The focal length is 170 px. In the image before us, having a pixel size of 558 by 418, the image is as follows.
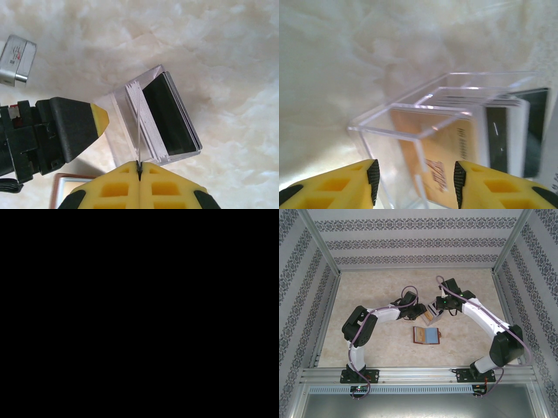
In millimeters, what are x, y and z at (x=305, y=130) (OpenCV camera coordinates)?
(-59, 13, 91)

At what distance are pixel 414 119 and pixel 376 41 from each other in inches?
2.14

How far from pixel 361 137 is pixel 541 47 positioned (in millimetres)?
334

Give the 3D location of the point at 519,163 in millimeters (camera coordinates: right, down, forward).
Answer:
(73, 40, 119)

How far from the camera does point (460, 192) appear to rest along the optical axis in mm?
86

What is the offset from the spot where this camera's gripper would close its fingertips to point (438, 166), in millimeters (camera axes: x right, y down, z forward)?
(14, 6, 21)

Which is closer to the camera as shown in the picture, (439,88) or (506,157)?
(506,157)

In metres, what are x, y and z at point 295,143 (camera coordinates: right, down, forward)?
(-0.063, 0.019, 0.089)

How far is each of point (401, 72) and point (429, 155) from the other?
6.0 cm

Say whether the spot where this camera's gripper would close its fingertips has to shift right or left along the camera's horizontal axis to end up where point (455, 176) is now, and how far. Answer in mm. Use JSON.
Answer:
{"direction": "right", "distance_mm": 21}

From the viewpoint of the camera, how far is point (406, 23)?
115 millimetres

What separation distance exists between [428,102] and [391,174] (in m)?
0.065

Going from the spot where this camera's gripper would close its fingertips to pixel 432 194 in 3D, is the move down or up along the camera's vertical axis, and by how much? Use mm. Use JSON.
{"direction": "down", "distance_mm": 35}

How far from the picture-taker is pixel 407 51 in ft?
0.396

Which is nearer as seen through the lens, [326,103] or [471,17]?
[326,103]

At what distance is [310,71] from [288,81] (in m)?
0.011

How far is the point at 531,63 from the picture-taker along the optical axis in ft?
0.924

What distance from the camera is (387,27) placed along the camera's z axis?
10.7cm

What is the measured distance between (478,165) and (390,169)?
2.96 inches

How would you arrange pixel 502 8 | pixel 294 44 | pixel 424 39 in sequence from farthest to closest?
pixel 502 8
pixel 424 39
pixel 294 44

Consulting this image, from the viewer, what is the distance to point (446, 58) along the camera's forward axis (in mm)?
148

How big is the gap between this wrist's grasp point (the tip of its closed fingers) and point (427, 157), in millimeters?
25

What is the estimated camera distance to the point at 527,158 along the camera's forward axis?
132 mm

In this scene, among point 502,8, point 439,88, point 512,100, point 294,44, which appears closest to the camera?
point 294,44

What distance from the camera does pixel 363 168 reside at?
78 millimetres

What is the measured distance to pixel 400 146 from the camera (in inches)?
5.34

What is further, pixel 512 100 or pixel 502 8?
pixel 502 8
